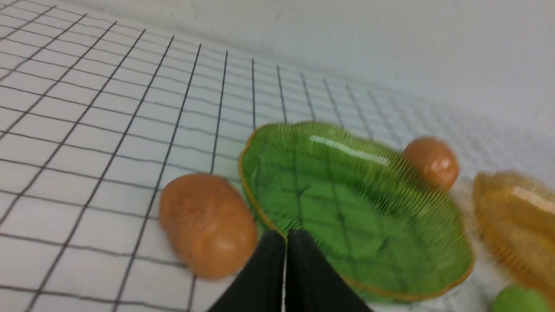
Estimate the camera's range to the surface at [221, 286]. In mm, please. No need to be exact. Around 300 mm.
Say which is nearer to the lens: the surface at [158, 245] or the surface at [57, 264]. The surface at [57, 264].
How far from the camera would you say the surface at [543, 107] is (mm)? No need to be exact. Around 866 mm.
